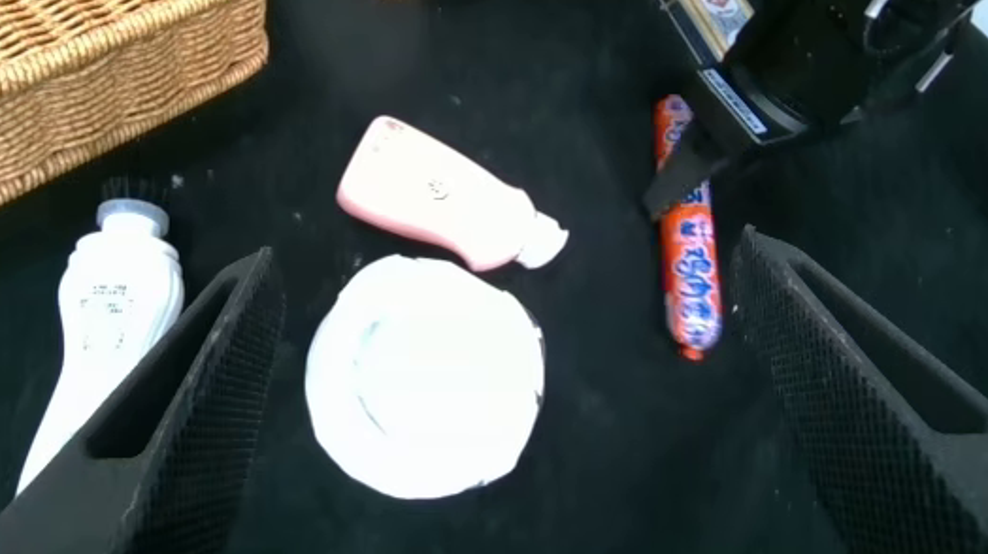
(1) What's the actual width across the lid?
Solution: Somewhere near 3.8 in.
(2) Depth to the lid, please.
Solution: About 10.0 in.
